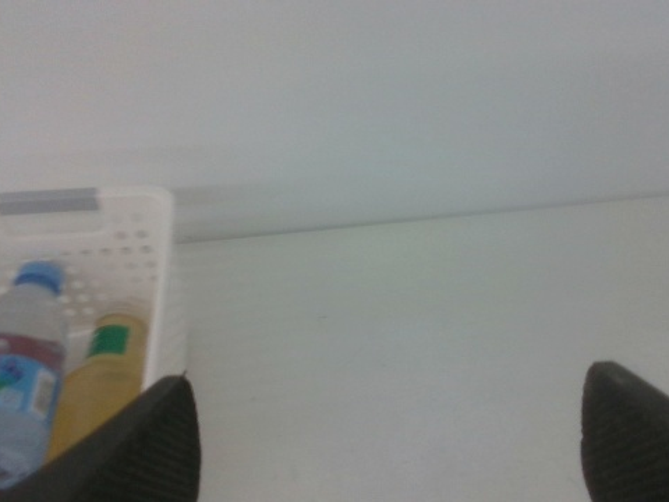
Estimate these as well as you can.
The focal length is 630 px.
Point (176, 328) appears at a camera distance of 482 millimeters.
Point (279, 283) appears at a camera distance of 606 millimeters.
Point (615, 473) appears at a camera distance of 102 millimeters.
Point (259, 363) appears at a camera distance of 546 millimeters.
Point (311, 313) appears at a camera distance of 580 millimeters.
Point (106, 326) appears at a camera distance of 514 millimeters.
